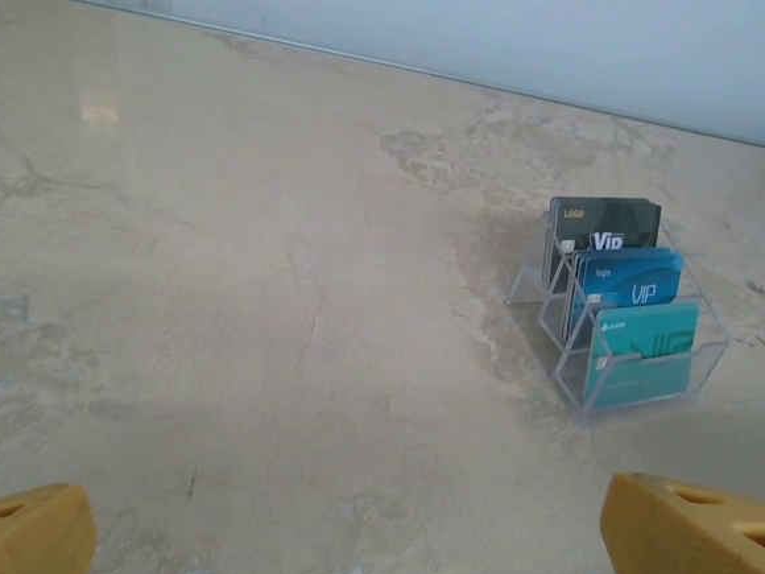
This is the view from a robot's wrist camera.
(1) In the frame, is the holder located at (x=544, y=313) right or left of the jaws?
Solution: Right.
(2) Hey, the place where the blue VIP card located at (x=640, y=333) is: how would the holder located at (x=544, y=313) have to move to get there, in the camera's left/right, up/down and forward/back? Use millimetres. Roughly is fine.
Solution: 52 mm right, 12 mm down and 18 mm back.
